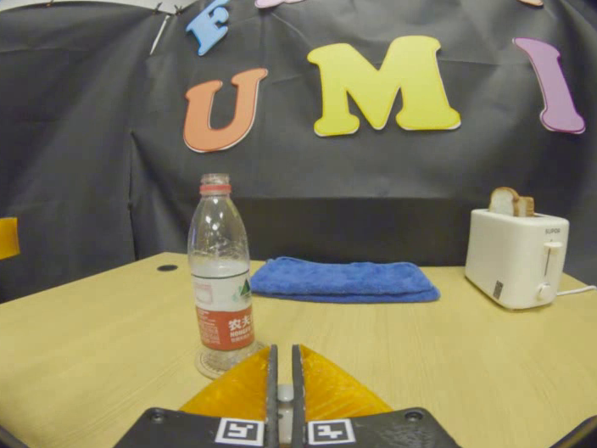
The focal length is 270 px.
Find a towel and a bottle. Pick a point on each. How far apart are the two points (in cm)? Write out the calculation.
Towel: pixel (291, 278), depth ≈ 52.1 cm
Bottle: pixel (215, 234), depth ≈ 22.9 cm
Offset across the image ≈ 12.8 cm
Depth offset = 52.1 − 22.9 = 29.2 cm
Total distance = √(offset across the image² + depth offset²) = √(12.8² + 29.2²) = 31.9 cm
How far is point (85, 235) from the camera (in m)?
0.780
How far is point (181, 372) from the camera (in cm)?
24.4
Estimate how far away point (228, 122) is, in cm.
75.3
